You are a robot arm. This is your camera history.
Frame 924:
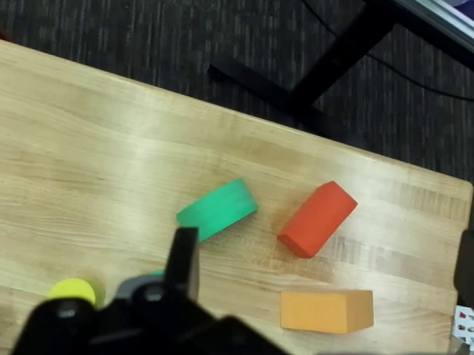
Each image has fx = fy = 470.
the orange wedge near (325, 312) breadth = 1.6 in
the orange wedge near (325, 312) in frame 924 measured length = 3.9 in
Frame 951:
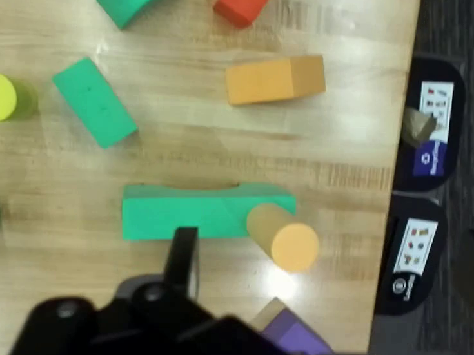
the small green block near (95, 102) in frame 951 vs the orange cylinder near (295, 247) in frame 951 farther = the small green block
